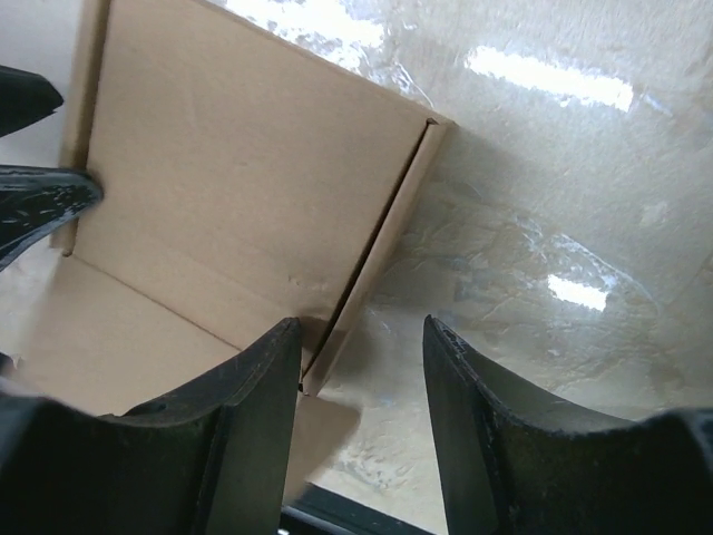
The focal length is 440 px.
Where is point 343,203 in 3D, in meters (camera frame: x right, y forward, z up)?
(-0.006, 0.131, 0.021)

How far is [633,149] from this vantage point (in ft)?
0.514

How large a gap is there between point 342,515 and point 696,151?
9.57 inches

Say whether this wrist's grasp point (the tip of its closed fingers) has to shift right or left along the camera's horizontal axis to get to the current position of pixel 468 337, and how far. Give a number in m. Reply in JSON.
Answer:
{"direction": "right", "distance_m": 0.047}

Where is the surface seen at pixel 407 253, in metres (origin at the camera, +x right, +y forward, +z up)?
(0.018, 0.192, 0.009)

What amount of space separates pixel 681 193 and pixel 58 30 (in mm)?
276

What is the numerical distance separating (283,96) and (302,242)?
4.3cm

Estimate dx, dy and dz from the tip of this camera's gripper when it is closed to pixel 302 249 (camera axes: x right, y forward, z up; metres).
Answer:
(-0.019, -0.009, 0.026)

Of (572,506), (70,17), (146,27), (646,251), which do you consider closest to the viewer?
(572,506)

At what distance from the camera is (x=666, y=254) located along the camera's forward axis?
16.4 cm

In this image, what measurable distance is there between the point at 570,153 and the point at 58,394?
23.1 centimetres

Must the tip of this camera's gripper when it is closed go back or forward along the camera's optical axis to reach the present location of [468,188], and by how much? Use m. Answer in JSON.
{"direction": "forward", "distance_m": 0.027}

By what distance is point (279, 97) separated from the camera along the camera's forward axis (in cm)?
12.5

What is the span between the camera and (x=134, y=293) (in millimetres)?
164

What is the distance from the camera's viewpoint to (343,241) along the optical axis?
136 mm

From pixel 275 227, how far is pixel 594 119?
12.0cm

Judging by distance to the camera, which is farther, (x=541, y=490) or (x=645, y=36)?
(x=645, y=36)

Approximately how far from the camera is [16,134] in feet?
0.745

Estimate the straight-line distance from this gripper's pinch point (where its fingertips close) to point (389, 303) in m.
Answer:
0.053

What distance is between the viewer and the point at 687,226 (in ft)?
0.523

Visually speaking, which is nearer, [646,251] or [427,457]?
[646,251]

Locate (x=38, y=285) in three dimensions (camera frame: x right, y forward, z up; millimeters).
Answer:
(-194, 257, -7)

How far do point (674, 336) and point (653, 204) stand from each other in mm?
54

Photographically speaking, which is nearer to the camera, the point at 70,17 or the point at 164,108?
the point at 164,108

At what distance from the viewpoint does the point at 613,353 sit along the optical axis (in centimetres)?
18.1

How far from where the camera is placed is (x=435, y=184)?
0.179 m

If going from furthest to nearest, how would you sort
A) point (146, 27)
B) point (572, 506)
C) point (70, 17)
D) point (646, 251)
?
point (70, 17), point (646, 251), point (146, 27), point (572, 506)
